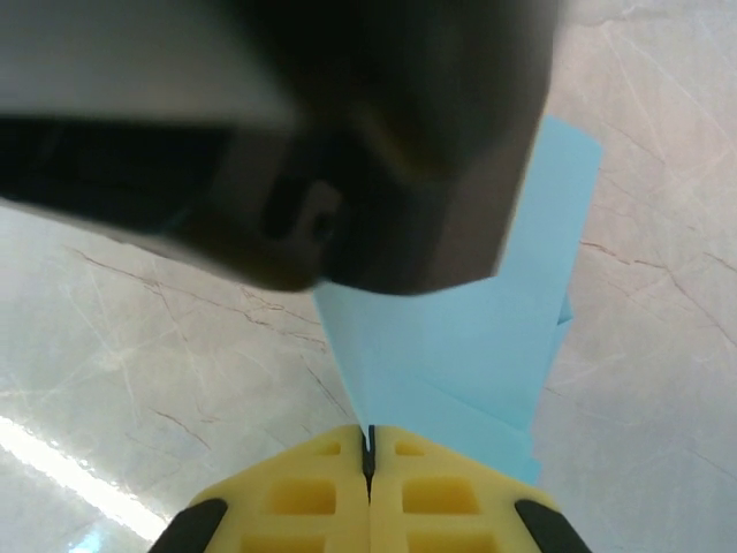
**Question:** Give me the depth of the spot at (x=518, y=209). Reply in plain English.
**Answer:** Somewhere near 14.4 cm.

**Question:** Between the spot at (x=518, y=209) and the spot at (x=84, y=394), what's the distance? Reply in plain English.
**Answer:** approx 13.9 cm

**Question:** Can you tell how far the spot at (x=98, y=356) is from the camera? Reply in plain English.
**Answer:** Maybe 12.6 cm.

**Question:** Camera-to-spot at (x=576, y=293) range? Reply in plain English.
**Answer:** The depth is 13.9 cm.

